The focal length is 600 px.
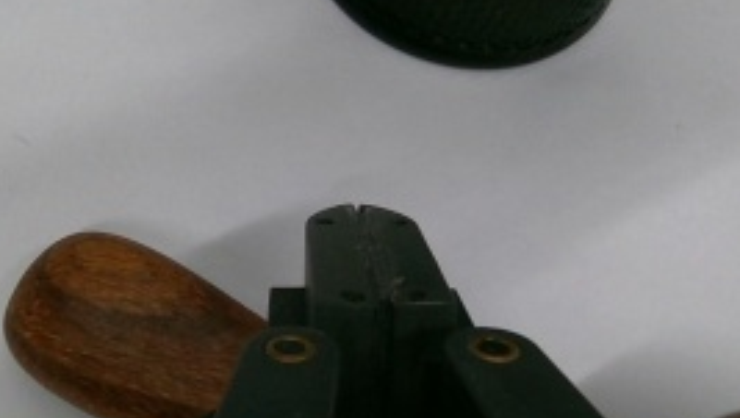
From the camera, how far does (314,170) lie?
0.133 metres

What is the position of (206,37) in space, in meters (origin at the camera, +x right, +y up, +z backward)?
(-0.038, 0.039, -0.139)

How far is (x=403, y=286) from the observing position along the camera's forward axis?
3.31 inches

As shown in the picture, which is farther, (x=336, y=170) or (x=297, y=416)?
(x=336, y=170)

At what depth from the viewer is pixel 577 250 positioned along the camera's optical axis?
0.140m

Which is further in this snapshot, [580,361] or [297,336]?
[580,361]

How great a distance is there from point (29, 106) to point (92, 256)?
0.163 feet

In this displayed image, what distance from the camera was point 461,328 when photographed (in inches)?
3.26

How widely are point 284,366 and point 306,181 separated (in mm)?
68

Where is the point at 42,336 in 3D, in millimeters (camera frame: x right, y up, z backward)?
(-52, -20, -90)

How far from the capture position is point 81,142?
0.408 ft

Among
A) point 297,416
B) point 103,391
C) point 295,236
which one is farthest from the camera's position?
point 295,236

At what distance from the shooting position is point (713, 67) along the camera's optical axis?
0.166 meters

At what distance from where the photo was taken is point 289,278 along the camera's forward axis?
0.124m

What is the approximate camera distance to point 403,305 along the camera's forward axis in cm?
7.9

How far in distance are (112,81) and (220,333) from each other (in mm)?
68

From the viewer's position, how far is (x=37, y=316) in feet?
0.297

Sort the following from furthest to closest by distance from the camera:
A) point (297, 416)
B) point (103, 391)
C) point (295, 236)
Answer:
point (295, 236)
point (103, 391)
point (297, 416)

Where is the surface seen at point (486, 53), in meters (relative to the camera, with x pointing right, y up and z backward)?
(0.027, 0.036, -0.147)

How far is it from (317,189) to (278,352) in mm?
63

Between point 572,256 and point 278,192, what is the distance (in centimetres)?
6.7

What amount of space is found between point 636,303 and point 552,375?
0.078 metres

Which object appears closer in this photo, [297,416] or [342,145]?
[297,416]
